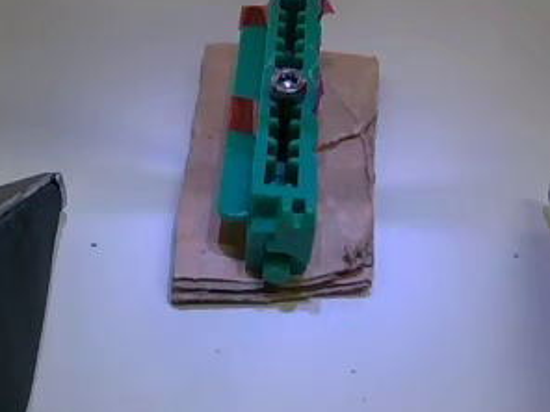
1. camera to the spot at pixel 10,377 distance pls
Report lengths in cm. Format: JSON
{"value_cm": 8.2}
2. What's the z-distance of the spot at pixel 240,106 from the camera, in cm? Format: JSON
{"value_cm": 10.3}
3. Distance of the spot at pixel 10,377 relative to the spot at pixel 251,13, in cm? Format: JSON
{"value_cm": 6.8}
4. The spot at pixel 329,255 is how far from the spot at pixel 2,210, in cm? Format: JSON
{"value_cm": 4.2}
